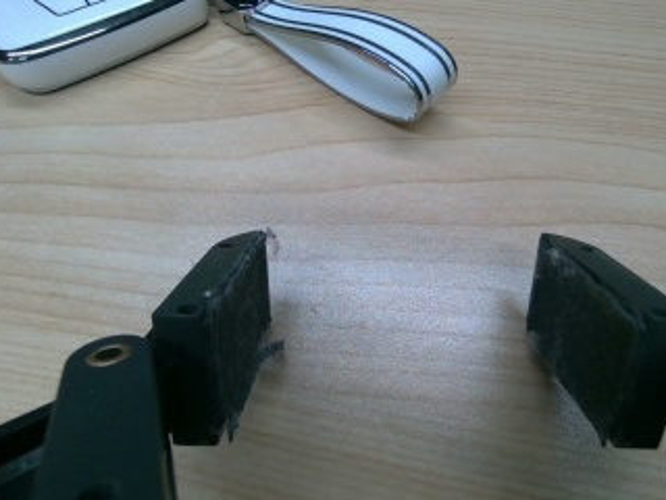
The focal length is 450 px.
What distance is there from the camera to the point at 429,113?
139mm

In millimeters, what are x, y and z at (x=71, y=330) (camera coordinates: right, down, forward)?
(-61, 19, 110)

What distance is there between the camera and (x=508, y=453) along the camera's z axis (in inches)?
3.61

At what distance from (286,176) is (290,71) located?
4.3 cm

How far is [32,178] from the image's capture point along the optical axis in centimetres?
13.3

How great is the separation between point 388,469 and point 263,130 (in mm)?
99

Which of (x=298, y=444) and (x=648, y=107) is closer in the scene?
(x=298, y=444)

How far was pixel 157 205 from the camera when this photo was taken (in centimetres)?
12.7

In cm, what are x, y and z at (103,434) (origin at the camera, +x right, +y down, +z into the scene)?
(-2.4, 2.0, 5.0)

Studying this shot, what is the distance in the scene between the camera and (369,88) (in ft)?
0.444

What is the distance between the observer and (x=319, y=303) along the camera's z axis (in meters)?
0.110

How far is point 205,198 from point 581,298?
96 millimetres

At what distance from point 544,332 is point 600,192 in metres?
0.058

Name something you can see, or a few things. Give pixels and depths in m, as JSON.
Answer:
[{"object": "fob", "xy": [80, 36], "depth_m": 0.141}]

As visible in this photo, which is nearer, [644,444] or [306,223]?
[644,444]

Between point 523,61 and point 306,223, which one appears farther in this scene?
point 523,61

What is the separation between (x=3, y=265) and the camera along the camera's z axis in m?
0.120

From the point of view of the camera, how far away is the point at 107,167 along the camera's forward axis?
134 mm
